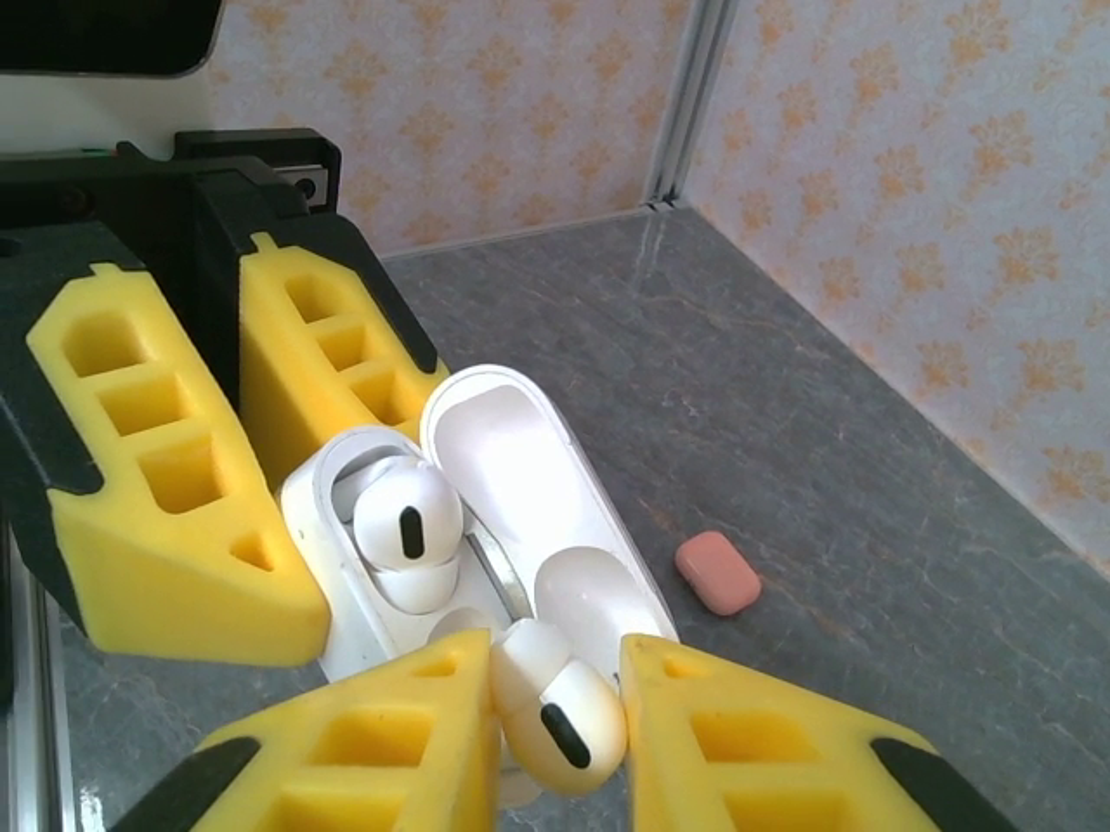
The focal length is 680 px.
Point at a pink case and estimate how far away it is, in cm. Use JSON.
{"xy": [718, 572], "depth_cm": 47.3}
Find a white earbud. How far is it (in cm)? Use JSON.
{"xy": [559, 715], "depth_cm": 8.4}
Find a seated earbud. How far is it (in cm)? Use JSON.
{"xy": [403, 520], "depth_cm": 9.1}
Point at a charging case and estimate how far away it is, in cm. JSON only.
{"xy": [517, 455], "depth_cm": 10.5}
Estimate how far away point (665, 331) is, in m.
0.680
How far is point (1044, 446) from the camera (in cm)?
58.4
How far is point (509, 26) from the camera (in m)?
0.679
